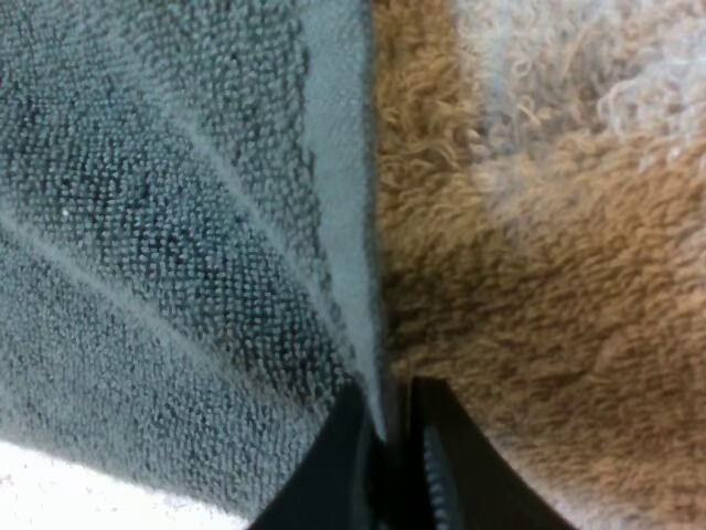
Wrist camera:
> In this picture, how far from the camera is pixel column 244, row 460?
0.154 meters.
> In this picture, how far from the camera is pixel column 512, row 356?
0.130 meters.
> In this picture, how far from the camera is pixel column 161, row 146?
0.133 meters.
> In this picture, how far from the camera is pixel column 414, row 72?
0.121 meters.
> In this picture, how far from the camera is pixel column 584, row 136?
0.112 meters.
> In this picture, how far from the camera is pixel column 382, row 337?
0.133 meters.
